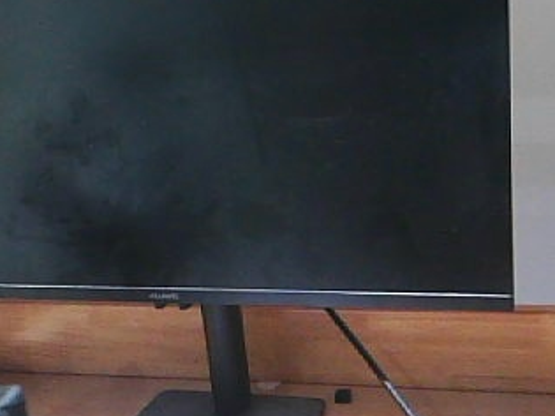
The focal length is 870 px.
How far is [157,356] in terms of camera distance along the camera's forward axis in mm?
921

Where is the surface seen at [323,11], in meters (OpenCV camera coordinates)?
(0.032, -0.136, 0.609)

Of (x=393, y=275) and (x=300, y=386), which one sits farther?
(x=300, y=386)

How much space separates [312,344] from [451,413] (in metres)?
0.15

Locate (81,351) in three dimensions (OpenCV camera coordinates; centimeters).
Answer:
(-21.0, 15.6, 94.8)

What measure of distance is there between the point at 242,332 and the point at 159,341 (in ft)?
0.45

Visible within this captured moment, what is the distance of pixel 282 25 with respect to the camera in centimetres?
62.0

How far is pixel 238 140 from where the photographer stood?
0.65m

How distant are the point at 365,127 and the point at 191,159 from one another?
0.14m

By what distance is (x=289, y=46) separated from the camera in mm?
622

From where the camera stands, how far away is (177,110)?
2.162 ft

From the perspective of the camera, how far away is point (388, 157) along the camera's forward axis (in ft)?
2.02

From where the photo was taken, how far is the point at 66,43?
674 millimetres

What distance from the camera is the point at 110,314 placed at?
0.93 metres

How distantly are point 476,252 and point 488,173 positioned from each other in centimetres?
5.8

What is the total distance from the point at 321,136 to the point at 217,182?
90 millimetres

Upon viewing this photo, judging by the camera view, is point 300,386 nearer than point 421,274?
No

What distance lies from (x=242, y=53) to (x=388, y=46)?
107 mm

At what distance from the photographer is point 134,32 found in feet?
2.15

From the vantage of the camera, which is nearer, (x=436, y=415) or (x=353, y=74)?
(x=353, y=74)

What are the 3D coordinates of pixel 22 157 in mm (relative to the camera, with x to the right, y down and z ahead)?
(-204, -40, 710)
